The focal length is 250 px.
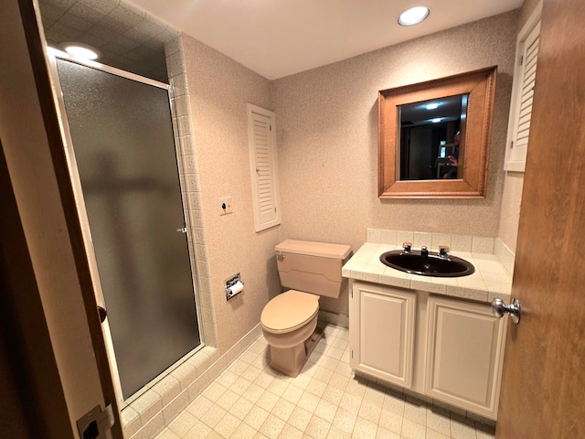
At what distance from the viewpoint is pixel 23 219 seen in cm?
30

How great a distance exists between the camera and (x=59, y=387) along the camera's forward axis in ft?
1.08

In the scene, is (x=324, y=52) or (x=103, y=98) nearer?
(x=103, y=98)

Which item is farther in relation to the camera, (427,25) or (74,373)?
(427,25)

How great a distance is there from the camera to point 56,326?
1.09 feet

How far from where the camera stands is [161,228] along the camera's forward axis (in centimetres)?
151

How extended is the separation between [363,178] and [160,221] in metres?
1.49

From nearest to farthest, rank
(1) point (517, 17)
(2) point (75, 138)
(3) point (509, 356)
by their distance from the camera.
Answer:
(3) point (509, 356), (2) point (75, 138), (1) point (517, 17)

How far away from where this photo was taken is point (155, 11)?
1.27 metres

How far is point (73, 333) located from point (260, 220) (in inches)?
72.2

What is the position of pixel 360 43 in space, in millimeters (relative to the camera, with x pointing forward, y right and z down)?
(1675, 463, -1197)

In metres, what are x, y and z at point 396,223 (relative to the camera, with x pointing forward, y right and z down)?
(1.89, 0.80, 0.03)

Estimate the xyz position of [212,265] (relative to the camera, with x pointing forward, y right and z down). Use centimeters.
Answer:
(172, -56, 32)

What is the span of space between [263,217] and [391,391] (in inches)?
62.0

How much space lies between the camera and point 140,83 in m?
1.39

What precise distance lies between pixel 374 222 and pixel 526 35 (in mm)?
1317

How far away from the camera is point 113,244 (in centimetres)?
128

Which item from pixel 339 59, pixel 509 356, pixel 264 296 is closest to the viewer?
pixel 509 356

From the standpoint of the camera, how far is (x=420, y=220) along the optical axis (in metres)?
1.80

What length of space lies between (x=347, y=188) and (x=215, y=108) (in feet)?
3.84

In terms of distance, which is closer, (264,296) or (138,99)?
(138,99)

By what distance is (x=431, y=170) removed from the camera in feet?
5.60

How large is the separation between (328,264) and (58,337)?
1746 millimetres
